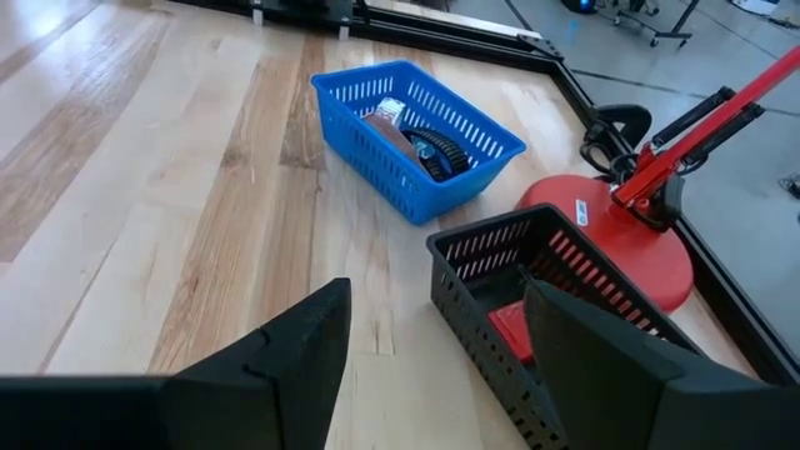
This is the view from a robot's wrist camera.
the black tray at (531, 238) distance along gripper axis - 7.1 inches.
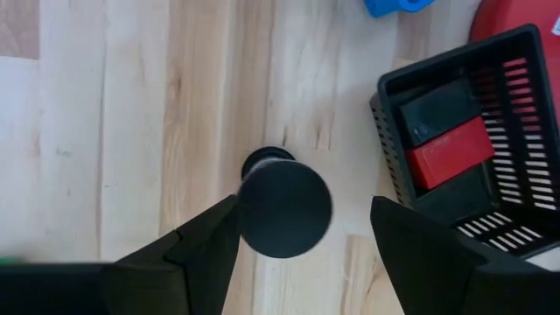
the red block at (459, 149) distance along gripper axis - 4.6 inches.
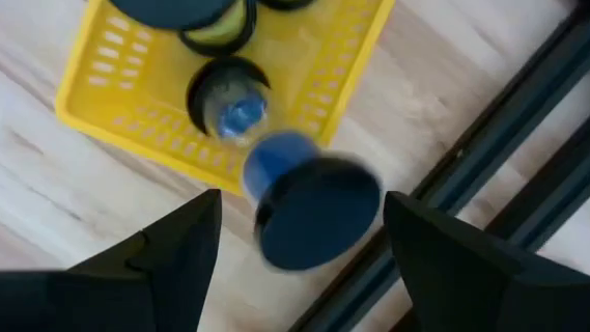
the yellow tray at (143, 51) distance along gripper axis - 3.7 inches.
